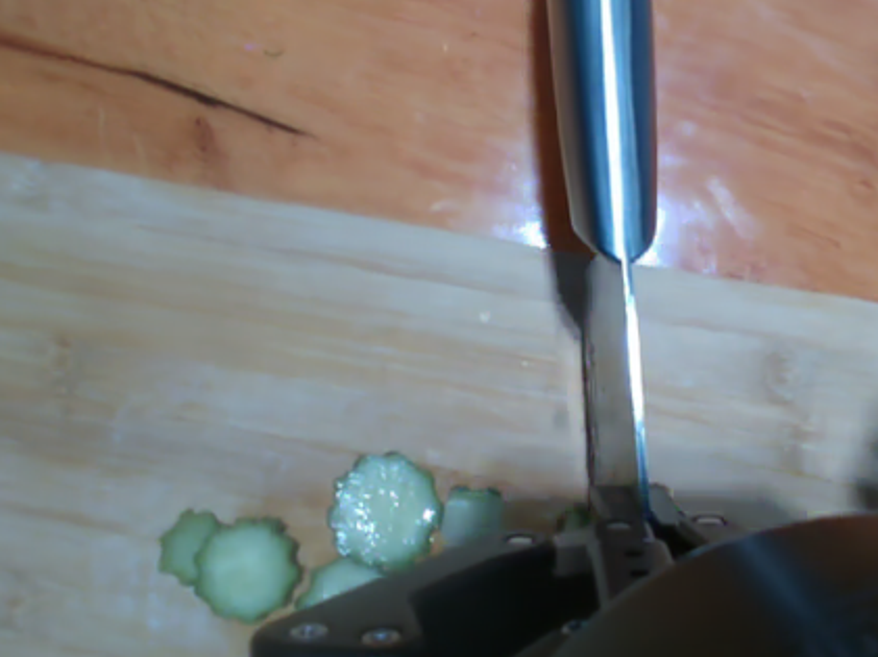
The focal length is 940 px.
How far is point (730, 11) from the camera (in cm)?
31.4
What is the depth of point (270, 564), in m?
0.28
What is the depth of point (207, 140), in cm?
32.5
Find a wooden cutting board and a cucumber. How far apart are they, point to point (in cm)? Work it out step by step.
Wooden cutting board: at (190, 341), depth ≈ 30.1 cm
Cucumber: at (384, 514), depth ≈ 28.7 cm
Gap across the image ≈ 8.2 cm
Depth gap = 30.1 - 28.7 = 1.4 cm
Distance = sqrt(gap across the image^2 + depth gap^2) = sqrt(8.2^2 + 1.4^2) = 8.3 cm
